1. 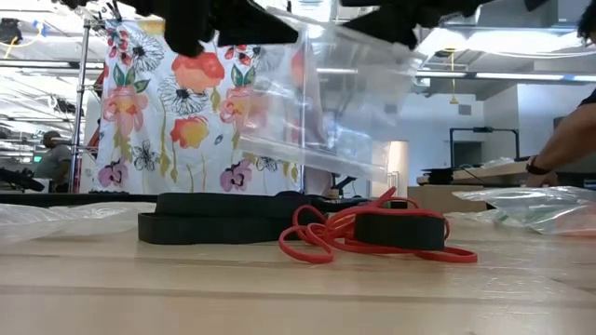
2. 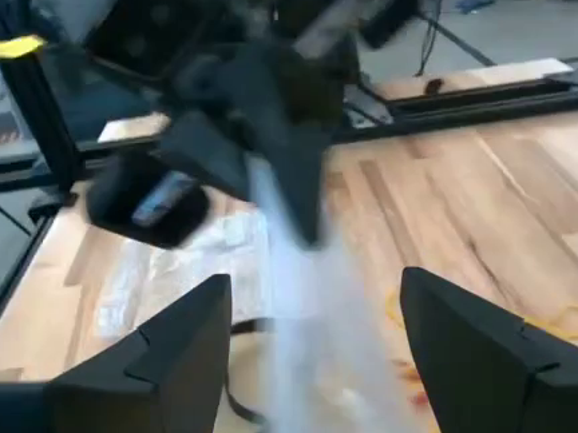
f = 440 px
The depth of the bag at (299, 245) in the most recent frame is 0.159 meters.
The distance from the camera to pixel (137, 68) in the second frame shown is 0.185 meters.
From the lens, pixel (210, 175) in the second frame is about 0.189 meters away.
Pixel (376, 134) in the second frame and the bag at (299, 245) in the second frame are 0.459 meters apart.
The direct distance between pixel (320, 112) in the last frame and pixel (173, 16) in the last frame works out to 0.074 meters.
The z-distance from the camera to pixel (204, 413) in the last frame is 0.079 meters.
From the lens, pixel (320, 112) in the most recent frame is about 0.195 meters away.
